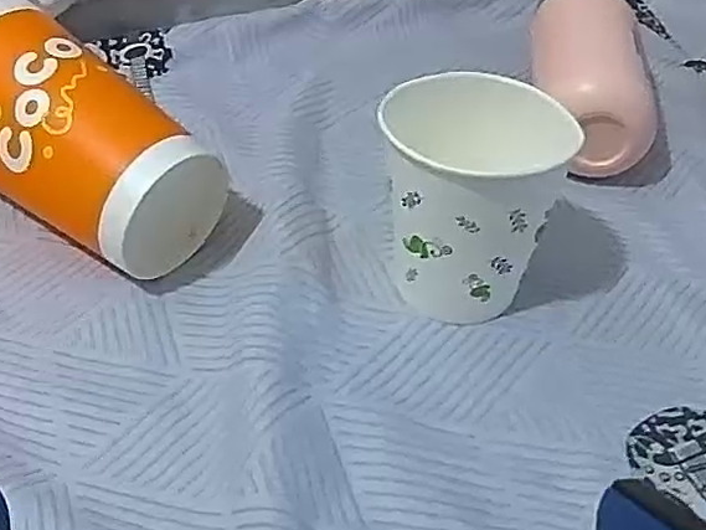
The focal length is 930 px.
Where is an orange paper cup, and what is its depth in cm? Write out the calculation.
Pixel: (66, 132)
Opposite edges: (16, 207), (122, 73)
Span in pixels = √((122 − 16)² + (207 − 73)²) = 171 px
Physical span ≈ 7.1 cm
Depth = focal length × physical span / span in pixels = 930 × 7.1 / 171 = 38.6 cm
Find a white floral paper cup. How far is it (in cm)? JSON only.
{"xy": [472, 215], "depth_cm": 32.4}
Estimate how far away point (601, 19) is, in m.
0.442
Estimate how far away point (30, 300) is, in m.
0.374
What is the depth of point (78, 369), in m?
0.347
